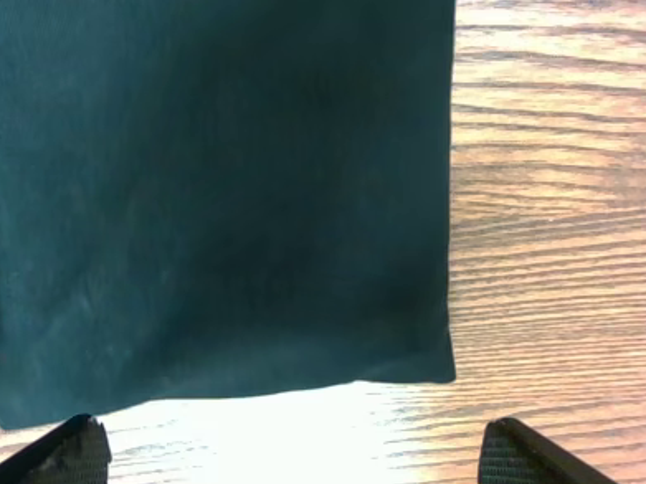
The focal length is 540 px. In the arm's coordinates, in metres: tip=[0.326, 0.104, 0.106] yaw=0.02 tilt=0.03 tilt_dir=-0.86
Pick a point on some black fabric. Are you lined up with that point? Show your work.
Black fabric: at (177, 151)
Going straight down, the gripper lands at: (289, 211)
Gap right in the image ≈ -0.039 m
Gap up in the image ≈ 0.023 m
Image right, in the arm's axes = (cos(yaw), sin(yaw)) = (cos(0.02), sin(0.02)) = (1.000, 0.020)
Image up, in the arm's axes = (-sin(yaw), cos(yaw)) = (-0.020, 1.000)
Move = gap right × image right + gap up × image up = -0.039 × (1.000, 0.020) + 0.023 × (-0.020, 1.000) = (-0.039, 0.022) m
Goal = tip + move = (0.326, 0.104) + (-0.039, 0.022) = (0.287, 0.126) m
Length of the move = √((-0.039)² + 0.022²) = 0.045 m
Lined up (within 0.02 m)? 0.045 ≥ 0.02, so no
